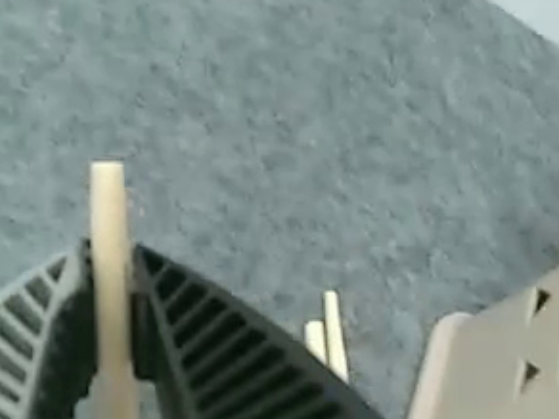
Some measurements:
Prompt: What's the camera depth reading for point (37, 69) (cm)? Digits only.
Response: 26.1

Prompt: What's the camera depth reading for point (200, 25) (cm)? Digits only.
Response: 31.1

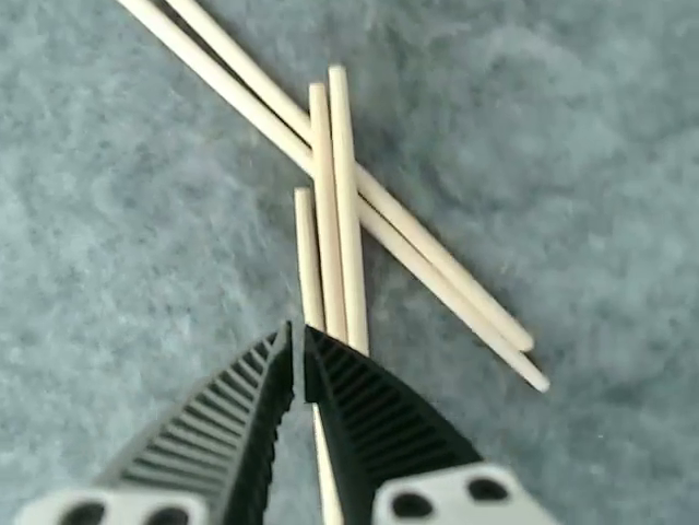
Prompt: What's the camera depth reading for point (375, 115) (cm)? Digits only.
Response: 14.5

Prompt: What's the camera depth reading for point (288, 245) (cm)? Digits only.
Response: 15.0

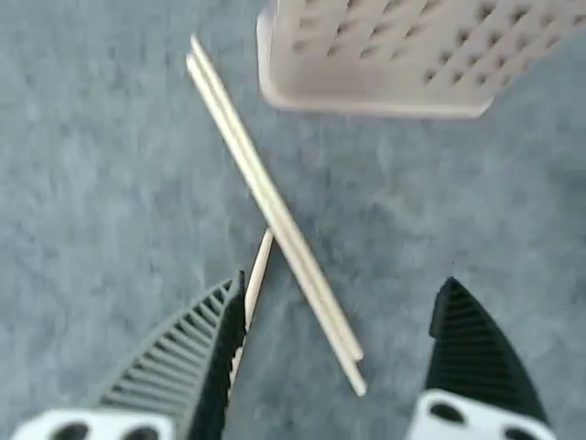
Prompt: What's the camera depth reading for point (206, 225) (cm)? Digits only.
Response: 21.0

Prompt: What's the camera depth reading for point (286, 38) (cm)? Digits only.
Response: 18.4

